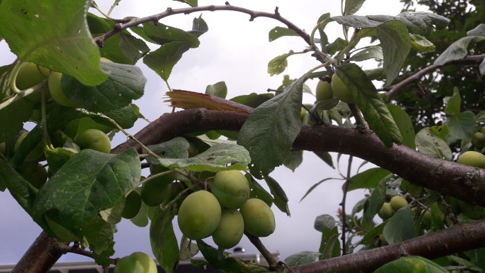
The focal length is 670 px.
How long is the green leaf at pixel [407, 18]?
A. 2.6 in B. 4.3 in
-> B.
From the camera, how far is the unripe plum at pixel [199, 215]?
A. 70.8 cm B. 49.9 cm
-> B.
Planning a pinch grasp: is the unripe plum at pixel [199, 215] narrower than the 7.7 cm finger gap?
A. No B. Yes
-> B.
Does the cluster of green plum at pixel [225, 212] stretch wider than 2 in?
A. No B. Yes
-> B.
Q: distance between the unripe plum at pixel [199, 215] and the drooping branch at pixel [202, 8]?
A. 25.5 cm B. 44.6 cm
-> A.
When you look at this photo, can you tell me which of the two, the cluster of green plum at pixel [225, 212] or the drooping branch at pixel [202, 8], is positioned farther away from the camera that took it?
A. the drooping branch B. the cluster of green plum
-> A.
